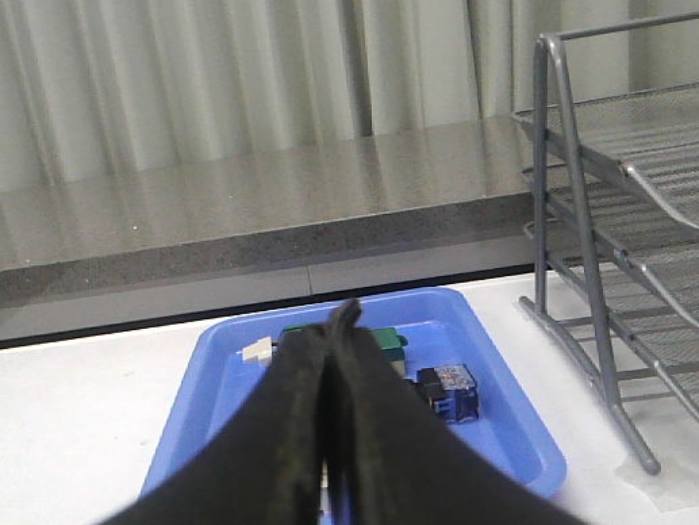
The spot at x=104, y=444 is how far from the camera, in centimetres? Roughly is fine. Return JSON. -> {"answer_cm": 55}
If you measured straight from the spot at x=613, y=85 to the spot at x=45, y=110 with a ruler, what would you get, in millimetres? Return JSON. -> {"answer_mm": 1068}
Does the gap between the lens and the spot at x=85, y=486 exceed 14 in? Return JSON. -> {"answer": true}
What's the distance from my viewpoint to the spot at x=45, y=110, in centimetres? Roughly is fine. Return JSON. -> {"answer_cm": 123}
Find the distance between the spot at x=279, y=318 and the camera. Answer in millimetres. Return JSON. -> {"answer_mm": 671}
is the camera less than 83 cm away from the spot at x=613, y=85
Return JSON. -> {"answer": false}
